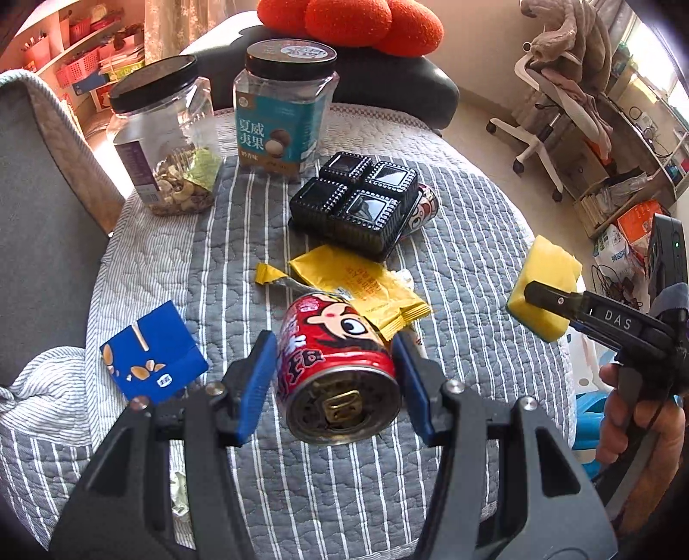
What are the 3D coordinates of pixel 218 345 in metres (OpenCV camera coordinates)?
(-0.104, 0.068, 0.220)

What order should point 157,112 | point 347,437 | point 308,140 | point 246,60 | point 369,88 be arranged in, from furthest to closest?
point 369,88
point 308,140
point 246,60
point 157,112
point 347,437

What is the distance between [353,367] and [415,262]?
0.23m

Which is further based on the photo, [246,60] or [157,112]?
[246,60]

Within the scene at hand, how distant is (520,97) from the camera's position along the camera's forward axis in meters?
1.15

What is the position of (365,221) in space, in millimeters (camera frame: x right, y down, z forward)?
(28, -43, 227)

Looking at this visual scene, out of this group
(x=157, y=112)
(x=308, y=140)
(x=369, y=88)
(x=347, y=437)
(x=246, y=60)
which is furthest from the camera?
(x=369, y=88)

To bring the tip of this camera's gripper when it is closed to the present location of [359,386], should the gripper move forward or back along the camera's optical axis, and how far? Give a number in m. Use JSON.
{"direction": "back", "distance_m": 0.039}

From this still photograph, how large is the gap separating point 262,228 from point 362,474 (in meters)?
0.27

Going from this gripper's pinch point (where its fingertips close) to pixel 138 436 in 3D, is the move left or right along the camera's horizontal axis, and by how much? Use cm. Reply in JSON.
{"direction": "left", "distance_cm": 5.4}

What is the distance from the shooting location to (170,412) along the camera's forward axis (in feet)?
0.21

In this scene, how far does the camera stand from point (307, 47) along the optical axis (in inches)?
8.07

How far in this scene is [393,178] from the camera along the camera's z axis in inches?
9.88

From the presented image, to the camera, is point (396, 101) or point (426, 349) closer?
point (426, 349)

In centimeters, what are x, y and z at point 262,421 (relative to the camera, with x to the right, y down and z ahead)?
(-6.0, 13.0, 19.7)

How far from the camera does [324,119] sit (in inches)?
10.73

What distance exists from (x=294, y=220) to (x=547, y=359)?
39.5 cm

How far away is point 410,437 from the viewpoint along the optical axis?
0.690 ft

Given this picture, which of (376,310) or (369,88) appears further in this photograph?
(369,88)

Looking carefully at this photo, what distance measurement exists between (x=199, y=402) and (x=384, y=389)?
0.217ft

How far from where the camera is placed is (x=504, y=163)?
3.302 ft

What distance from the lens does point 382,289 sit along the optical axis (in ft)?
0.78

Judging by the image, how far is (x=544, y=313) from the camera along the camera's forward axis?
15.9cm

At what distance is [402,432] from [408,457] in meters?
0.03

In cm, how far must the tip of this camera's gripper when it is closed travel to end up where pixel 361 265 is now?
13.1

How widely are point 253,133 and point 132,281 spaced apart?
20.7cm

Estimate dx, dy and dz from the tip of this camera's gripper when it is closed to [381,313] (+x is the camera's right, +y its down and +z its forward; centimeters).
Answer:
(4.1, 0.1, 8.5)
